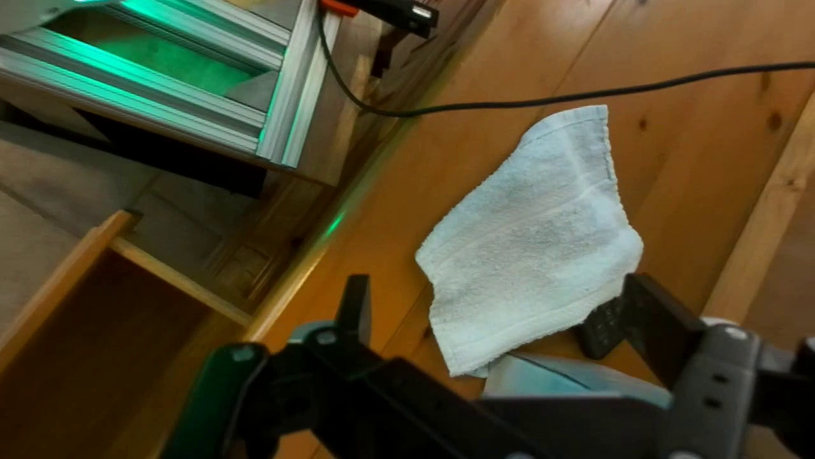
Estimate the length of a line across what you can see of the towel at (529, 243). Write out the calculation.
True span ≈ 13.7 cm
Endpoints: (491, 174), (574, 325)
Apparent span = sqrt((574 - 491)^2 + (325 - 174)^2) = 172 px
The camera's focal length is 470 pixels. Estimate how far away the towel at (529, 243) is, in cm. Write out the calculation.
Distance from the camera = focal length * true span / apparent span = 470 * 13.7 / 172 = 37.4 cm
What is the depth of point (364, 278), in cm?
15.5
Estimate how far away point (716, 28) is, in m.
0.495
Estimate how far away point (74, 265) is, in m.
0.363
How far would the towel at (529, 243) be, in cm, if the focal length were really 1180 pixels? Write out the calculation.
Distance from the camera = focal length * true span / apparent span = 1180 * 13.7 / 172 = 94.0 cm
